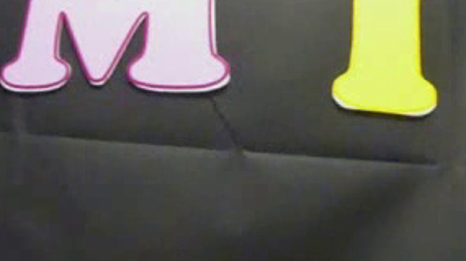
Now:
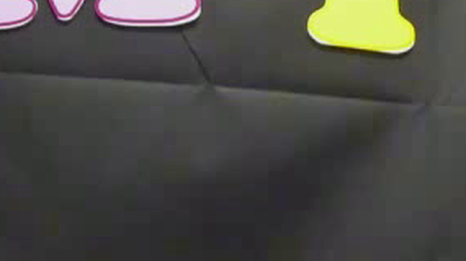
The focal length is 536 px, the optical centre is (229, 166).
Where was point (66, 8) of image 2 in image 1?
[98, 73]
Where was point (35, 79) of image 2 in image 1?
[69, 142]
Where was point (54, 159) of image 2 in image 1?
[90, 219]
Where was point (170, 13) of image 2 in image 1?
[200, 79]
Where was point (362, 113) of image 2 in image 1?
[385, 175]
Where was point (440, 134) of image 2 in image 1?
[460, 192]
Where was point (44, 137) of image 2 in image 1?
[80, 198]
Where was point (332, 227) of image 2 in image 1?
out of view
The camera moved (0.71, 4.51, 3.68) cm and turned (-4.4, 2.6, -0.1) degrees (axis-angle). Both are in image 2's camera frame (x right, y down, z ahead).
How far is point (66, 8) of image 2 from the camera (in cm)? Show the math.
Same point in image 1: (98, 73)
Lens distortion: too large to triangulate
Depth ~ 80.3 cm
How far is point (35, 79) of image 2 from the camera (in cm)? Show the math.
Same point in image 1: (69, 142)
Lens distortion: too large to triangulate
Depth ~ 78.9 cm
